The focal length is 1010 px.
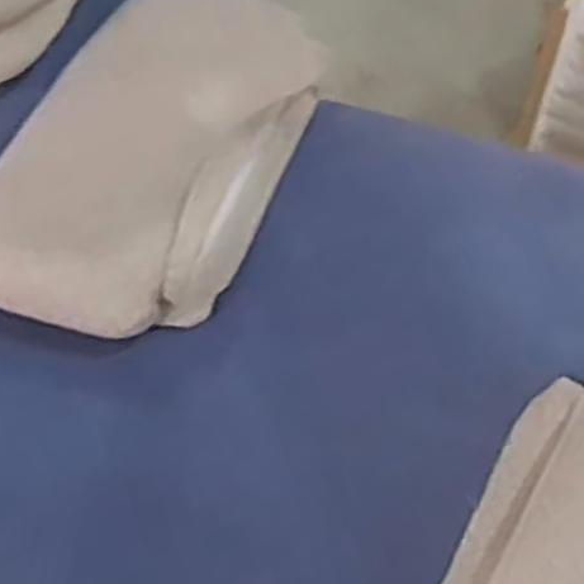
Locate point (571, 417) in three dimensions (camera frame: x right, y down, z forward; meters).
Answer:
(0.229, 0.103, 0.814)

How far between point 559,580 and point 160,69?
0.645 meters

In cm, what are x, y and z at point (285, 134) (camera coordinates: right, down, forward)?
(-0.6, -16.8, 108.4)

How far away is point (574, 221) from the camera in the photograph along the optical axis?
947mm

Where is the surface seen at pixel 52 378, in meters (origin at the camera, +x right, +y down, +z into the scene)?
(-0.197, 0.071, 0.859)

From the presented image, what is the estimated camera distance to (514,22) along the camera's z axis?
2448 millimetres

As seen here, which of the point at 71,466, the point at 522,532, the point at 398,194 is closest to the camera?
the point at 522,532

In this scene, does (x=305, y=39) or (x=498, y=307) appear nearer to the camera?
(x=498, y=307)

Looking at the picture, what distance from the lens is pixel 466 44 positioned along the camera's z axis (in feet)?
8.092

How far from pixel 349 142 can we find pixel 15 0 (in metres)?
0.346

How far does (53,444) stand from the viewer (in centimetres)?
83.0

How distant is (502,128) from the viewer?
6.517ft

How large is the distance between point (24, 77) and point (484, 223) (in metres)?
0.481

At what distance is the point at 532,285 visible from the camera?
2.984 ft

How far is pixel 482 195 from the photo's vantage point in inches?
37.67

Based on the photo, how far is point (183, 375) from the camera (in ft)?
2.843

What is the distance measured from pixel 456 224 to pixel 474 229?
1.7cm

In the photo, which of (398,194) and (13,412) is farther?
(398,194)

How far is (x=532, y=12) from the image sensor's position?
7.982 ft

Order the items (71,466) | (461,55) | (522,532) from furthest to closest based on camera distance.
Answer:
1. (461,55)
2. (71,466)
3. (522,532)

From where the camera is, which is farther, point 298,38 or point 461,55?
point 461,55

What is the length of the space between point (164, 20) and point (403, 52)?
145.3 cm

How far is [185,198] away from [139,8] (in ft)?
1.138
